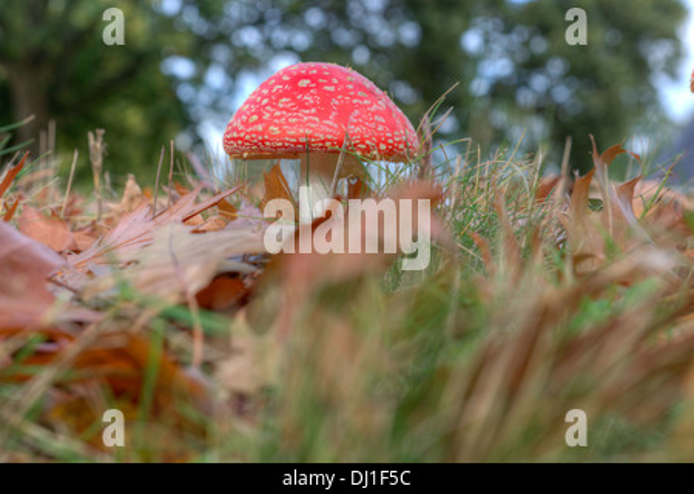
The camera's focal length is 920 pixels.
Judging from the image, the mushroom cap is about ten centimetres long.
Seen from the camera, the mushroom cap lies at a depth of fifty-two centimetres.
